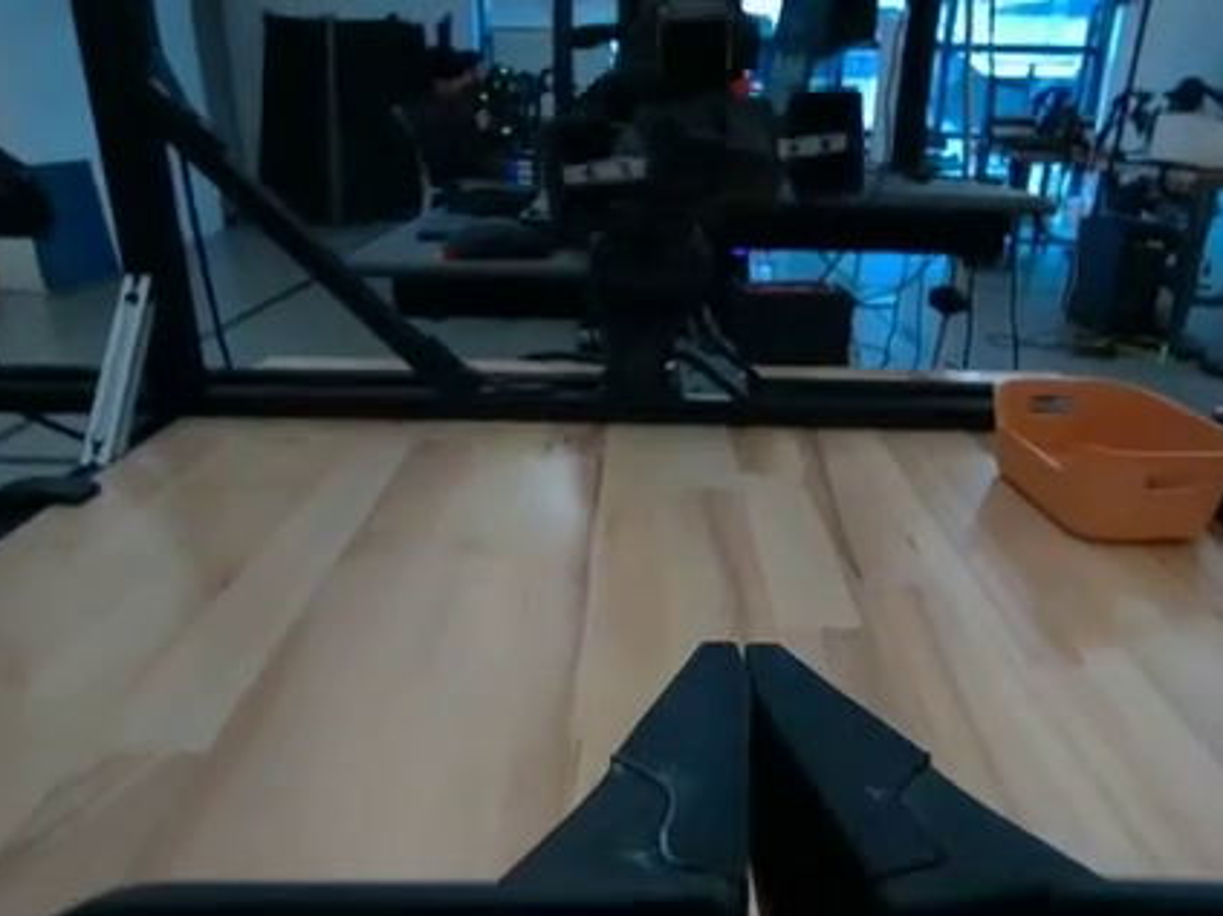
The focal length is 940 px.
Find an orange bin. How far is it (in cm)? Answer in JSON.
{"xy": [1126, 463], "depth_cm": 52.0}
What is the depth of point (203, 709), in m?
0.382
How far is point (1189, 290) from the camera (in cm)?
439.3
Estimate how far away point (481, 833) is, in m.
0.321
